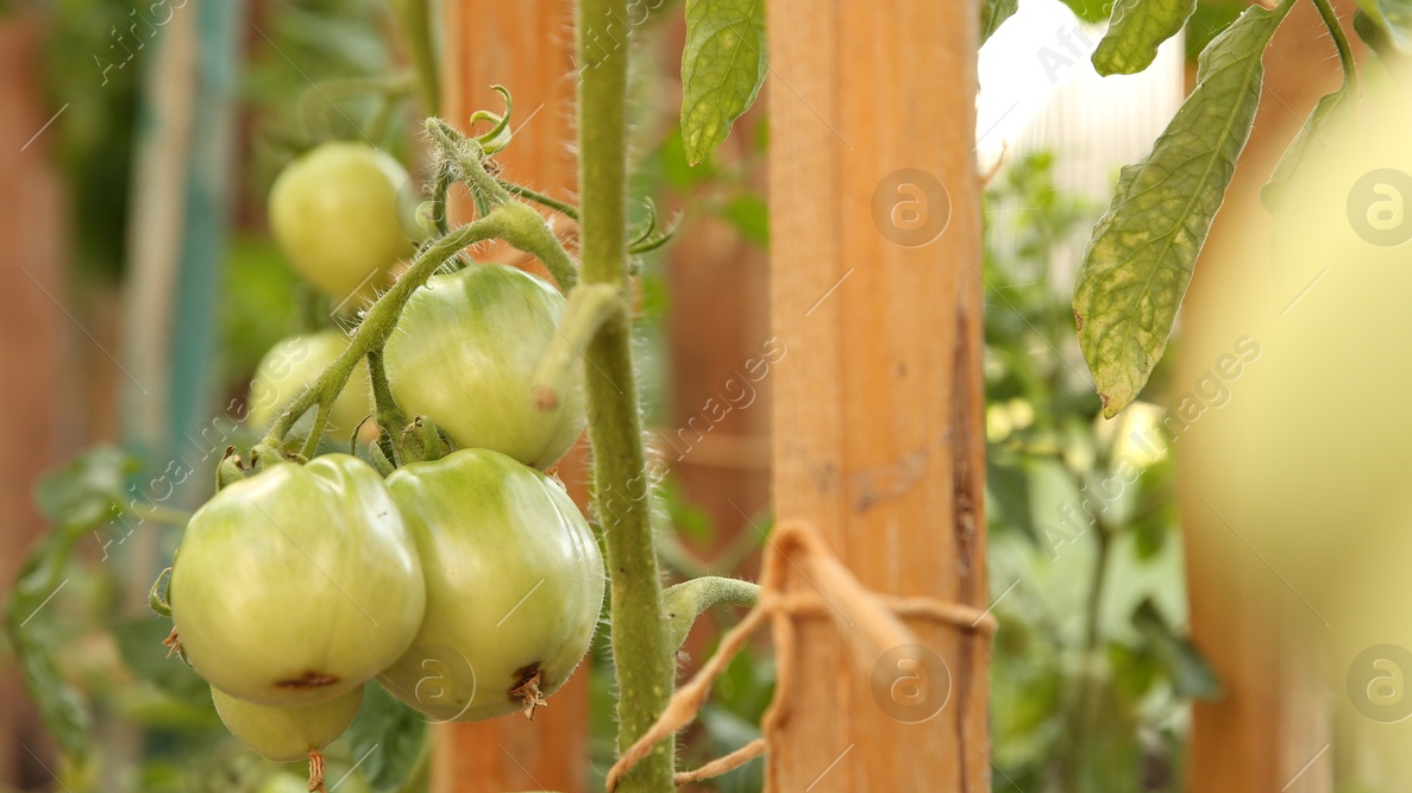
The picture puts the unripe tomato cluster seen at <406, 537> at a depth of 44cm.
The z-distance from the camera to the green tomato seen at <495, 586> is 44cm.
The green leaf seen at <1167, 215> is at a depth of 48cm.
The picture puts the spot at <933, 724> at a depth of 40cm.
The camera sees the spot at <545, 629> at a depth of 45cm.
